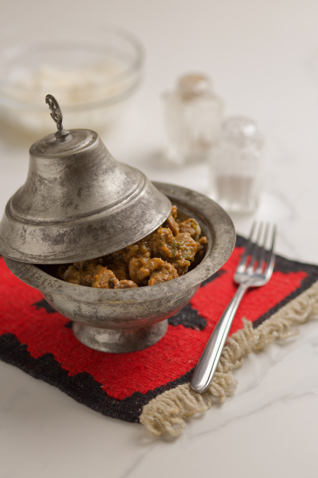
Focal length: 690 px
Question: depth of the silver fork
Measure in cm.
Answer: roughly 44.6 cm

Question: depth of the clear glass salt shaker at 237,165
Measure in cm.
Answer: roughly 53.7 cm

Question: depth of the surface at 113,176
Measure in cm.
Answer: roughly 37.2 cm

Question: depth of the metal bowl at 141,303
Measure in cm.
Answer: roughly 34.8 cm

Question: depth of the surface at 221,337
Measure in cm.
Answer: roughly 39.0 cm

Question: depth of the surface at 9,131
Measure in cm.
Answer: roughly 66.5 cm

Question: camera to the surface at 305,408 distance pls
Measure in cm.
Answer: roughly 37.0 cm

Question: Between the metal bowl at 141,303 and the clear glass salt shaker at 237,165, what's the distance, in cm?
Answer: roughly 22.0 cm

